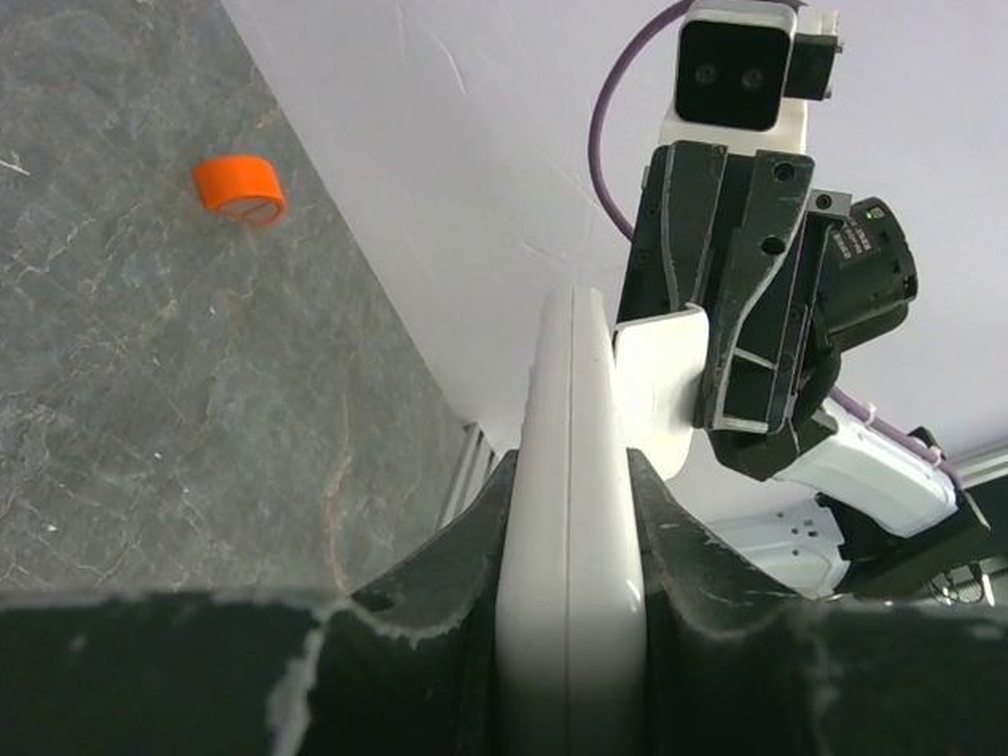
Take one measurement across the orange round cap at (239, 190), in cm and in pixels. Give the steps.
Real span ≈ 4.5 cm
Opposite edges: (239, 156), (239, 218)
Span in pixels = 218 - 156 = 62 px
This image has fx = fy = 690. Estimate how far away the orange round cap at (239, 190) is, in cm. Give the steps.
Distance = focal length × real span / span in pixels = 690 × 4.5 / 62 = 50.1 cm
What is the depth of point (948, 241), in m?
0.747
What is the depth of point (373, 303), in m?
0.691
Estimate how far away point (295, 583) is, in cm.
42.4
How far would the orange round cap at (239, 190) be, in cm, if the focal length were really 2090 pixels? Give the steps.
Distance = focal length × real span / span in pixels = 2090 × 4.5 / 62 = 151.7 cm
